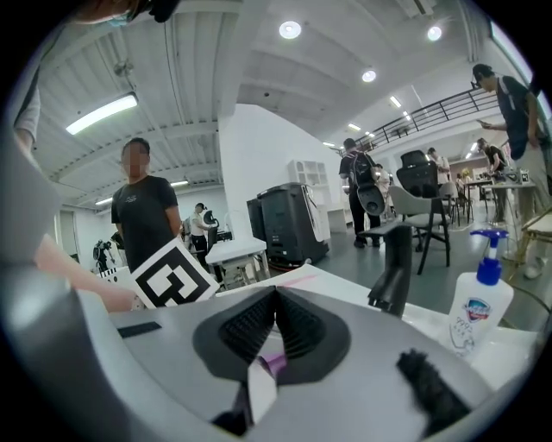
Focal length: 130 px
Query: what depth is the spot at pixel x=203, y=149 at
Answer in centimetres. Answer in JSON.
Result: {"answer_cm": 258.4}
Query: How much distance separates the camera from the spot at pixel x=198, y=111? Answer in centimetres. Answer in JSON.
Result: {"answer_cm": 151.2}
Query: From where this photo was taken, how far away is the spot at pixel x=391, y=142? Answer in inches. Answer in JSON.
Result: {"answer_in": 141.9}
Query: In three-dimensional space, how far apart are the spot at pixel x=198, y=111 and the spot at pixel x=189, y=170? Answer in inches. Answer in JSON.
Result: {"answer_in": 79.1}
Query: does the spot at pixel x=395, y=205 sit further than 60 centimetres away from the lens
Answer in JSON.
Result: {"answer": true}
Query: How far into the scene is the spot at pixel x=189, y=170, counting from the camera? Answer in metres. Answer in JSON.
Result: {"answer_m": 3.069}
